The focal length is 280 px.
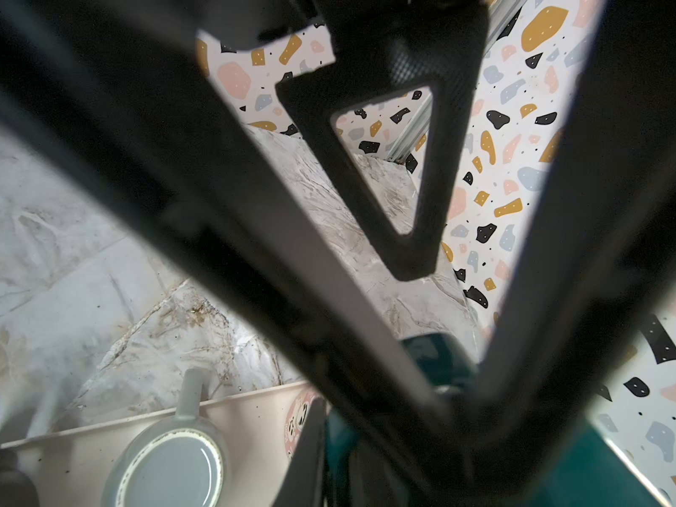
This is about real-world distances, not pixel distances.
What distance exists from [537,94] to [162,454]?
64.5cm

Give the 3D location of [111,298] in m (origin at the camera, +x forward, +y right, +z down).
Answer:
(0.282, -0.225, 0.041)

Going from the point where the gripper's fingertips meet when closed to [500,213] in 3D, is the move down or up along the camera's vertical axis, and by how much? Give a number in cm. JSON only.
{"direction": "up", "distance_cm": 12.0}

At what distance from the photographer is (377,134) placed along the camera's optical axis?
68.9 cm

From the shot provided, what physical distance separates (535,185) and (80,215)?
0.637 m

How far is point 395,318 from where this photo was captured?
438 millimetres

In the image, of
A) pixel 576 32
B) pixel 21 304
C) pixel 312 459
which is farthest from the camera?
pixel 576 32

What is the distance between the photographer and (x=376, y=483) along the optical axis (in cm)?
6.2

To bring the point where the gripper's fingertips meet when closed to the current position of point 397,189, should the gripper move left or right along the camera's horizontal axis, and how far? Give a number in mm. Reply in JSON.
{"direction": "right", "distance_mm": 134}

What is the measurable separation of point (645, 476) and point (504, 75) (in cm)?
59.8

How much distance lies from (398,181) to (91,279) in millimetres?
559

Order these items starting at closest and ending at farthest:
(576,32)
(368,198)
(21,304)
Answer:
1. (368,198)
2. (21,304)
3. (576,32)

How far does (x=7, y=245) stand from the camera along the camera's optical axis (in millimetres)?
265

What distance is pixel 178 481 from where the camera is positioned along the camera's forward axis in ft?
0.536

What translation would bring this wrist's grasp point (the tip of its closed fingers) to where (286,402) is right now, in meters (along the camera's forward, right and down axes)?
(0.210, -0.053, 0.098)

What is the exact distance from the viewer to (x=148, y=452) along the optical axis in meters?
0.163

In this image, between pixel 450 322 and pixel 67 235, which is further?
pixel 450 322

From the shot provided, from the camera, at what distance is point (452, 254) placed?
61.2cm

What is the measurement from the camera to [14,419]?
21.4 cm

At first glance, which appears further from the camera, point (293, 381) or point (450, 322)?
point (450, 322)

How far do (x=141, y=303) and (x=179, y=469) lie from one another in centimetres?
18.1

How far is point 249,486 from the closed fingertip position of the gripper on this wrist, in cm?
23.1

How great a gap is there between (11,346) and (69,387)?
5.6cm

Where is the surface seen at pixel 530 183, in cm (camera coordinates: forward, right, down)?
(48.6, 32.7, -11.1)

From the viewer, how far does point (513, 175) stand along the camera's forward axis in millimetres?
510

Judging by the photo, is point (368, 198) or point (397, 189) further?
point (397, 189)

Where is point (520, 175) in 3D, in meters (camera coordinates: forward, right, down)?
(0.499, 0.318, -0.128)
